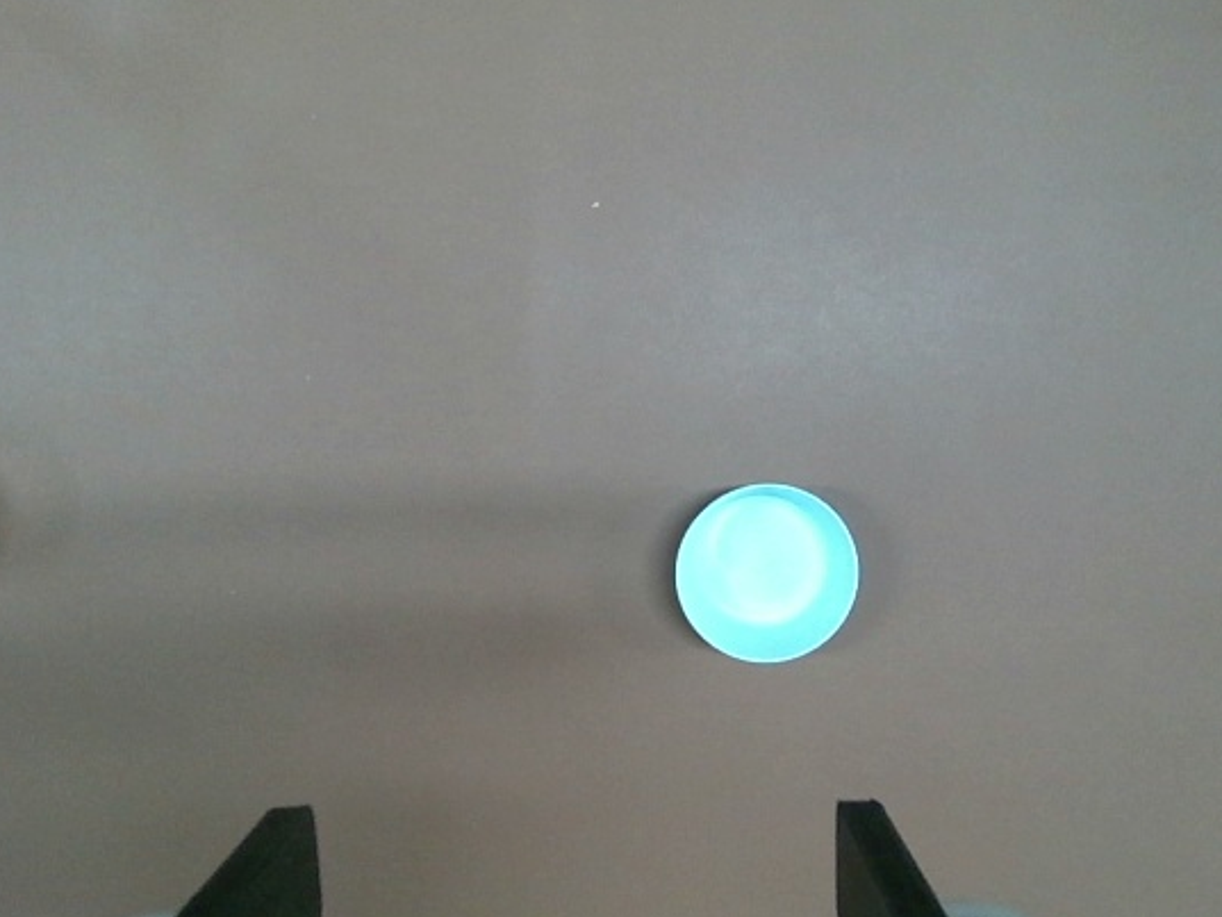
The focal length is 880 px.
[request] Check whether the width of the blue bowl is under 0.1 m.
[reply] no
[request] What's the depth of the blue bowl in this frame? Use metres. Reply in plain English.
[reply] Relative to the camera, the blue bowl sits at a depth of 0.614 m.
